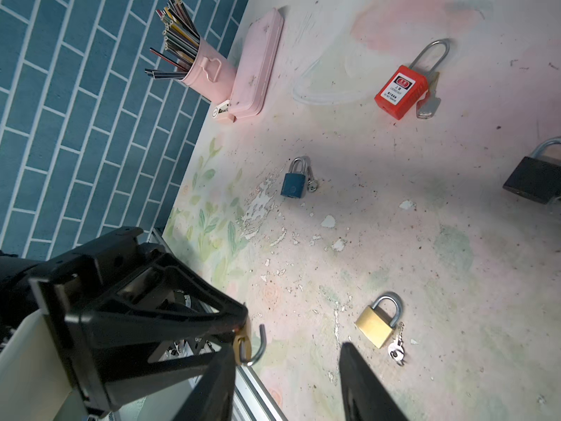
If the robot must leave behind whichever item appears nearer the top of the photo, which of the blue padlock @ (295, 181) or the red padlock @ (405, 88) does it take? the blue padlock
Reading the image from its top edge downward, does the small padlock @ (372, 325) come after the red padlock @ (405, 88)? yes
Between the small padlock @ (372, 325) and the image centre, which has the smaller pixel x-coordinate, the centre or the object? the centre
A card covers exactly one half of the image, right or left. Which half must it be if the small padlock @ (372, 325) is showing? left
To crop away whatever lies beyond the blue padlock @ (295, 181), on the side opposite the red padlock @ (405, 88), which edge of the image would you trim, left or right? left
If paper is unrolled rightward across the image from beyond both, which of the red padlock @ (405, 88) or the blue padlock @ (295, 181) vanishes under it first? the blue padlock
